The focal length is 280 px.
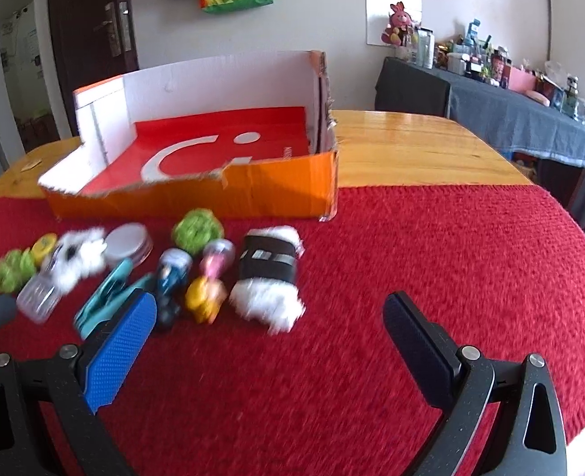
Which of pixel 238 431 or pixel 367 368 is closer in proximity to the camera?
pixel 238 431

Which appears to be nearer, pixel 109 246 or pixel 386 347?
pixel 386 347

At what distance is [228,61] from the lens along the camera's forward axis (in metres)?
0.301

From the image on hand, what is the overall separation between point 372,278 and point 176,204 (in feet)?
0.476

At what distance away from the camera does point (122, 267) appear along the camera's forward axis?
157 millimetres

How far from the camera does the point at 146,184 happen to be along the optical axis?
16.2 centimetres

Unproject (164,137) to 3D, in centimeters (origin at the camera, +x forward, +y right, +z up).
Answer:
(34.8, -18.3, 14.2)

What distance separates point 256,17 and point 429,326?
1.409 metres

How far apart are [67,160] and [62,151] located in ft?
0.921

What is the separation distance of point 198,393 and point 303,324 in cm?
6.5

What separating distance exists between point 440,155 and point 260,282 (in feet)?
0.996

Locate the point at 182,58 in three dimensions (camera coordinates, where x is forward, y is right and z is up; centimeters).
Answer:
(111.7, -55.2, 90.9)

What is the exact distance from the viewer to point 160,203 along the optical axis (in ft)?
0.612

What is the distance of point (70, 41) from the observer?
2.643ft

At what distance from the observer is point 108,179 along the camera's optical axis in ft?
0.866

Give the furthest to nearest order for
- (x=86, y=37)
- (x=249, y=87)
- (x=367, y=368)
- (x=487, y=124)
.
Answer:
(x=86, y=37) → (x=487, y=124) → (x=249, y=87) → (x=367, y=368)

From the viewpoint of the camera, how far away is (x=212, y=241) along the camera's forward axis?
0.169 m

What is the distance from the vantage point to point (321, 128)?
0.270 meters

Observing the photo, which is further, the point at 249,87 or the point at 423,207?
the point at 249,87

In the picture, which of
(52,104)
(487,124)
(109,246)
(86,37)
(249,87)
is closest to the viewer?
(109,246)

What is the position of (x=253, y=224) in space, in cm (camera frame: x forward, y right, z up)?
(20.5, -2.9, 1.0)

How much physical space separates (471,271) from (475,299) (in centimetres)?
2.5

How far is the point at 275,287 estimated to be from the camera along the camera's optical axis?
0.137 m
